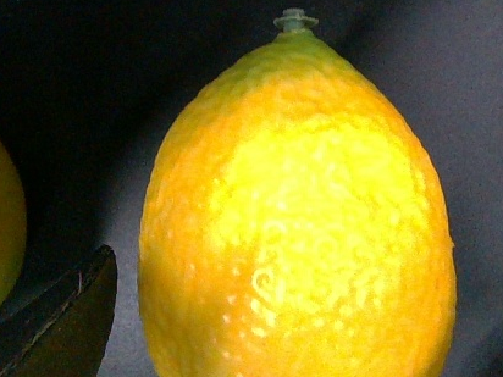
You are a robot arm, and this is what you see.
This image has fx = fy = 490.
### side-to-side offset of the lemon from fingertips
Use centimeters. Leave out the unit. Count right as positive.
-0.4

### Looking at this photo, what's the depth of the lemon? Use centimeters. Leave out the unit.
7.1

